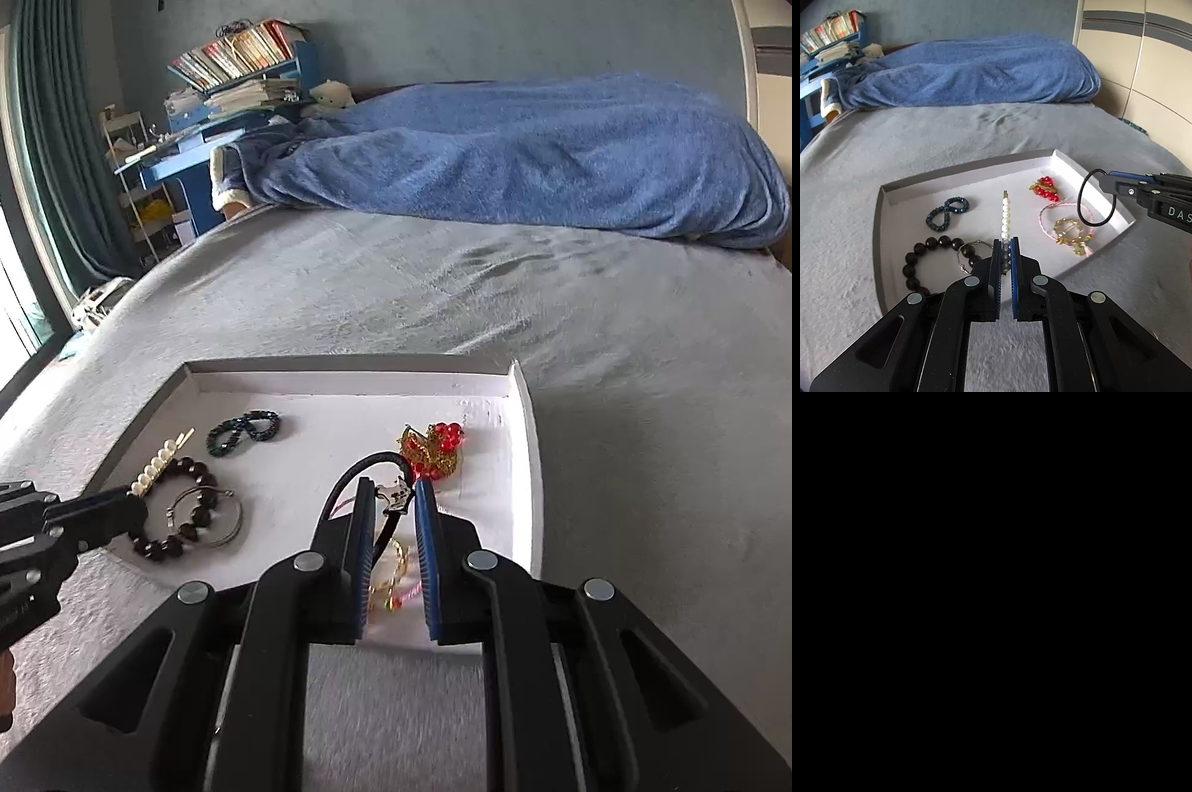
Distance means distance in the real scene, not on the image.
From the point at (1118, 93) to the point at (913, 84) it is 146.2 cm.
From the point at (1151, 292) to the point at (1080, 113) it is 72.7 cm.
From the point at (1039, 257) to the point at (863, 151) it is 43.8 cm.
Seen from the camera, the point at (1151, 292) lies at a depth of 14.6 cm.
In camera coordinates, the point at (1039, 257) has a depth of 19.3 cm.
